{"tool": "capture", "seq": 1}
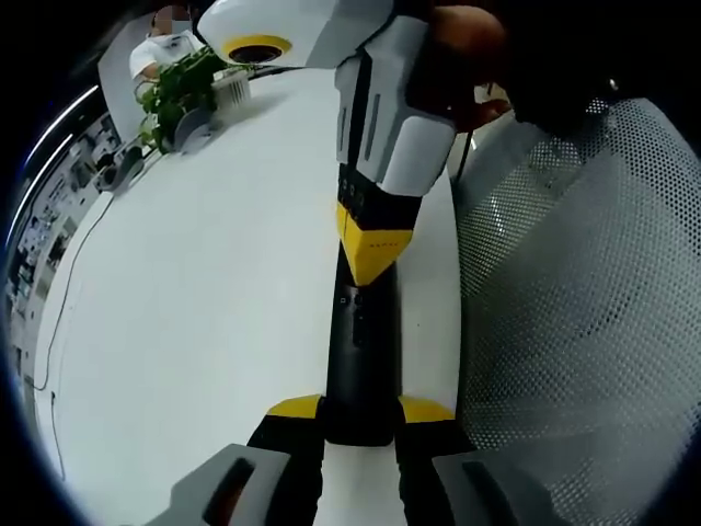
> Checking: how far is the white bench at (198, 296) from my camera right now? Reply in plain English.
Along the camera's viewing axis, the white bench at (198, 296) is 159 mm out.
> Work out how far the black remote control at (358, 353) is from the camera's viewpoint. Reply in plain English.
Along the camera's viewing axis, the black remote control at (358, 353) is 128 mm out.
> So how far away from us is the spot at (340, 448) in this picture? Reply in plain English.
The camera is separated from the spot at (340, 448) by 108 mm.
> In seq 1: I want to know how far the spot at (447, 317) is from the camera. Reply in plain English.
The spot at (447, 317) sits 148 mm from the camera.
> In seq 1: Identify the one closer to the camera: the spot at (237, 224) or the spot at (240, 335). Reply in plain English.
Checking the spot at (237, 224) against the spot at (240, 335), the one with less depth is the spot at (240, 335).
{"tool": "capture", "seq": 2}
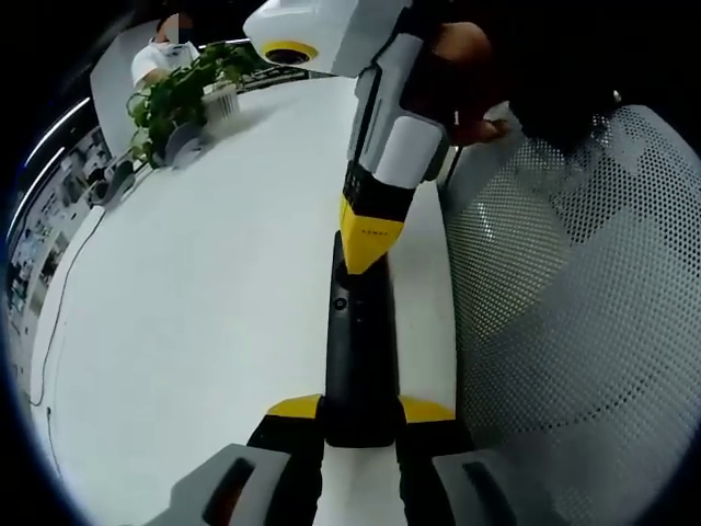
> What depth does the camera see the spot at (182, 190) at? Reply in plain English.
Measured from the camera, the spot at (182, 190) is 264 mm away.
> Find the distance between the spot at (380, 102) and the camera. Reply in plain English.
The camera depth at the spot at (380, 102) is 72 mm.
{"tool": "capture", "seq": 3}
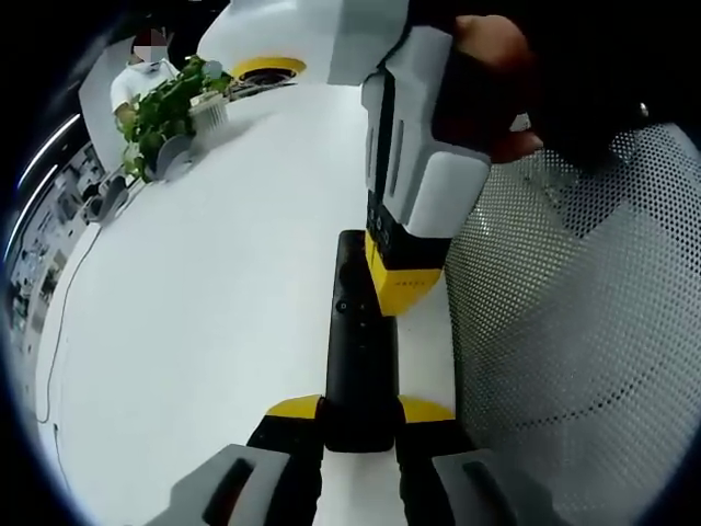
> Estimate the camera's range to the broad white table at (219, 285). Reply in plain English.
Along the camera's viewing axis, the broad white table at (219, 285) is 173 mm out.
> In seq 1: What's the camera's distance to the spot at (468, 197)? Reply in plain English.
The spot at (468, 197) appears at a camera distance of 188 mm.
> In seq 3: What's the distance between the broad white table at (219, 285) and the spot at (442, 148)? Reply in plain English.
The broad white table at (219, 285) and the spot at (442, 148) are 193 mm apart.
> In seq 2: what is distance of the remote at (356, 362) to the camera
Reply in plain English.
The camera sees the remote at (356, 362) at a depth of 127 mm.
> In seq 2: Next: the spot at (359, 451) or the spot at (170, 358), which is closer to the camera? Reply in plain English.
Between the spot at (359, 451) and the spot at (170, 358), the one that comes first in depth is the spot at (359, 451).
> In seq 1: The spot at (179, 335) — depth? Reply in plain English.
As far as I can tell, the spot at (179, 335) is 141 mm from the camera.
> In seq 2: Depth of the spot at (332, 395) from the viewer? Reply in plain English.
The spot at (332, 395) sits 117 mm from the camera.
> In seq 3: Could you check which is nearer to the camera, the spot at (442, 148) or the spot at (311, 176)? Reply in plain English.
Comparing the spot at (442, 148) with the spot at (311, 176), the nearer to the camera is the spot at (442, 148).
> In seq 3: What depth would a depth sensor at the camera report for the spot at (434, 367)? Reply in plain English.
From where the picture was taken, the spot at (434, 367) is about 132 mm away.
